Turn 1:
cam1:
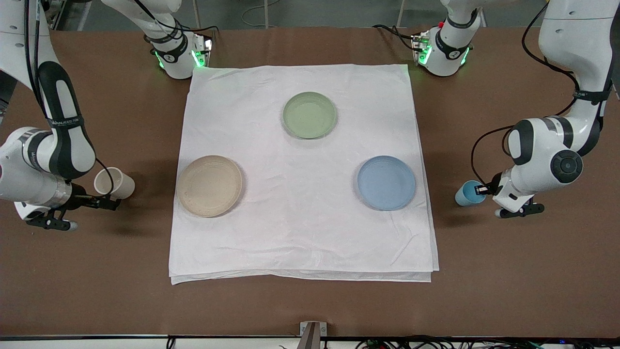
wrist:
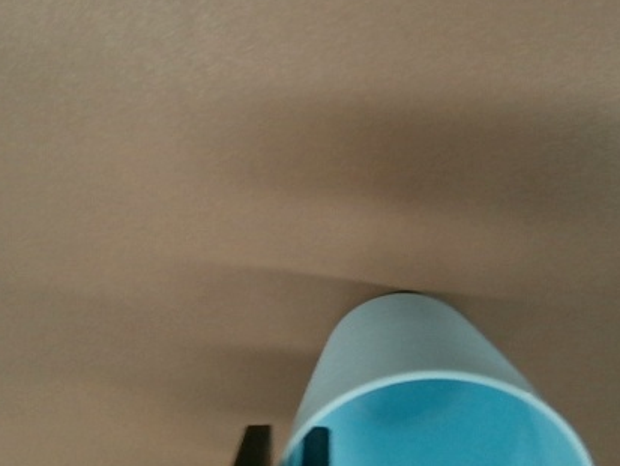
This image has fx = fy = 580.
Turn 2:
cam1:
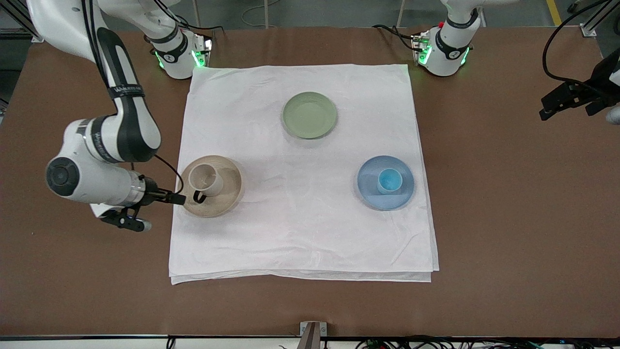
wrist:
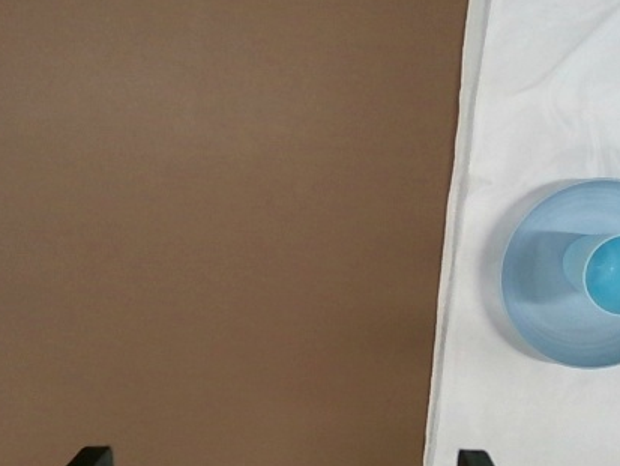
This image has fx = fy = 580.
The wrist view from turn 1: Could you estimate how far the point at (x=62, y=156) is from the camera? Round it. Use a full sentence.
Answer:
The distance from the camera to the point at (x=62, y=156) is 0.20 meters.
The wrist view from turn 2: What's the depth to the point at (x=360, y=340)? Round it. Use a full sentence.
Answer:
The range from the camera to the point at (x=360, y=340) is 0.63 meters.
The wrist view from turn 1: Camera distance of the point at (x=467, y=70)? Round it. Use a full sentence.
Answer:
The camera sees the point at (x=467, y=70) at a depth of 0.19 meters.
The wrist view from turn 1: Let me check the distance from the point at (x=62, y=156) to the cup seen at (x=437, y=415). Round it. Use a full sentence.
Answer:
Measured in 3D, the distance from the point at (x=62, y=156) to the cup seen at (x=437, y=415) is 0.16 meters.
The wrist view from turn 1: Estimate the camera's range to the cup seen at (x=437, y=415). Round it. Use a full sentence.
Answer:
As far as I can tell, the cup seen at (x=437, y=415) is 0.21 meters from the camera.
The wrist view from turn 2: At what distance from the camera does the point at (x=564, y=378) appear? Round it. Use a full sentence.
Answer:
The estimated depth of the point at (x=564, y=378) from the camera is 0.62 meters.
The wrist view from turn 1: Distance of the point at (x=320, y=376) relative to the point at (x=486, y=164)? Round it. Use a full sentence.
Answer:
distance from the point at (x=486, y=164) to the point at (x=320, y=376) is roughly 0.09 meters
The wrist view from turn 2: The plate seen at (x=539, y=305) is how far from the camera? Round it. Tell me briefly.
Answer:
The depth of the plate seen at (x=539, y=305) is 0.61 meters.
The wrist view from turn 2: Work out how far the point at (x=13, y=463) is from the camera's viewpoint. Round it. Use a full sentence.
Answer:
The picture puts the point at (x=13, y=463) at a depth of 0.67 meters.
